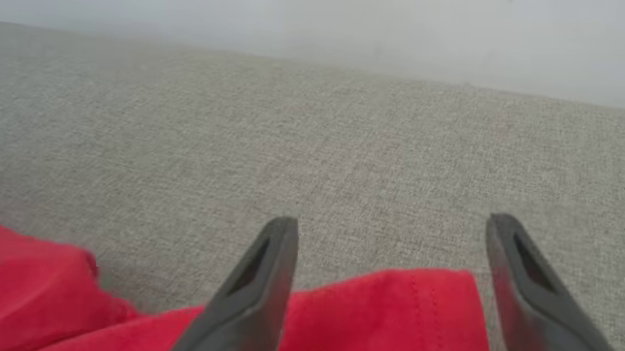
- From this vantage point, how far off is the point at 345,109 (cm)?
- 21 cm
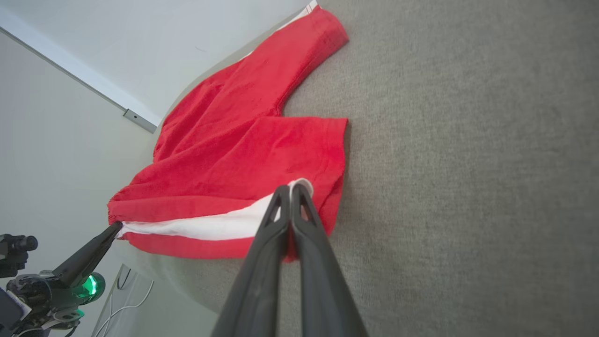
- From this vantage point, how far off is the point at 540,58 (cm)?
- 10 cm
